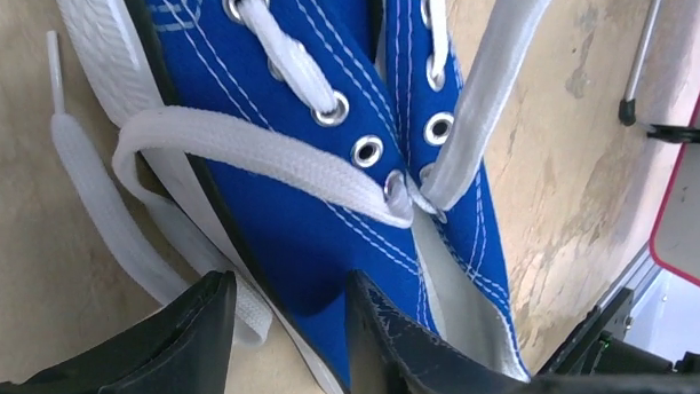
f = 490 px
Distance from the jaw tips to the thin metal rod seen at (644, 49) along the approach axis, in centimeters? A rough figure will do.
About 25 centimeters.

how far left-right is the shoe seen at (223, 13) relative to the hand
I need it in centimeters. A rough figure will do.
Left by 1 centimeter.

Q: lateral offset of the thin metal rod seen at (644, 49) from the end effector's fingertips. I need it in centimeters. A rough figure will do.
Right by 26 centimeters.

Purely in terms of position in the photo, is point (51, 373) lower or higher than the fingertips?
In the photo, point (51, 373) appears lower than the fingertips.

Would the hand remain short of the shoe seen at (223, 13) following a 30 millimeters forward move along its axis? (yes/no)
No.

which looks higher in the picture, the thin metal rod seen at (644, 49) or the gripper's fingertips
The thin metal rod seen at (644, 49) is higher in the picture.

